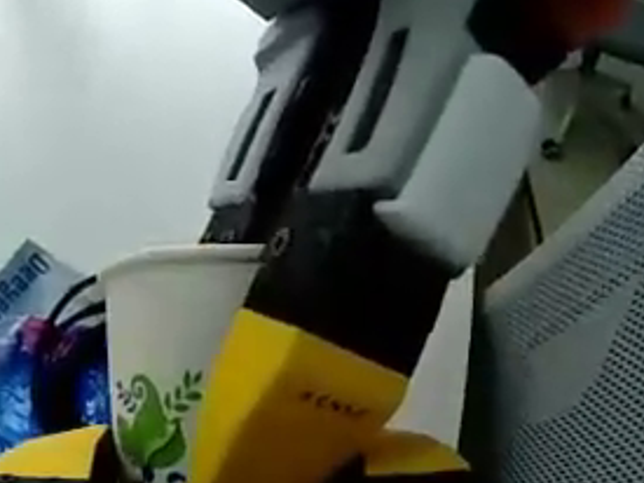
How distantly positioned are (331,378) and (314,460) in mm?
19

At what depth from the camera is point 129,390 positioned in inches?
3.91

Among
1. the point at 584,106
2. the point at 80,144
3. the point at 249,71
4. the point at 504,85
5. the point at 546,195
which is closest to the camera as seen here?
the point at 504,85

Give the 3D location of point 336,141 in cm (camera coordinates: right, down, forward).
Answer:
(0.3, -1.8, 8.9)

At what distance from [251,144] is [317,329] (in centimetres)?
6.7

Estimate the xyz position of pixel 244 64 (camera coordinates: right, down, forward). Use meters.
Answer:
(-0.073, -0.175, 0.462)

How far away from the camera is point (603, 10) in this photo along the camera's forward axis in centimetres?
12.4

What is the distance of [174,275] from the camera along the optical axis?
0.098m

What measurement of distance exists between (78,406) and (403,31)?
24.3cm

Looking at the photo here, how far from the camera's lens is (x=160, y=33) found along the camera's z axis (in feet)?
1.705

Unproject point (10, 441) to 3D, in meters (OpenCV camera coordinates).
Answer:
(-0.152, 0.106, 0.199)

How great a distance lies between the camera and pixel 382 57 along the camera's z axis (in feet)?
0.299

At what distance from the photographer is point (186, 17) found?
1.774ft

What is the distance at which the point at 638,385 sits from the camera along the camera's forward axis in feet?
0.583

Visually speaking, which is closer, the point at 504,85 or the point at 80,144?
the point at 504,85

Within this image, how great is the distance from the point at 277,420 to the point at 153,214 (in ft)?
0.964

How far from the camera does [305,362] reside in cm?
7.3

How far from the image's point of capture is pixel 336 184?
8.3 centimetres

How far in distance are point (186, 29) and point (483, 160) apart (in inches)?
21.04

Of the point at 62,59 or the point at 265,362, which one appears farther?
the point at 62,59

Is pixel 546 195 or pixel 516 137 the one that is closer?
pixel 516 137

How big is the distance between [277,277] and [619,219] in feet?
0.641

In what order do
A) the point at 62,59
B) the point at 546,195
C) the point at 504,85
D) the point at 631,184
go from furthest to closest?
the point at 546,195
the point at 62,59
the point at 631,184
the point at 504,85
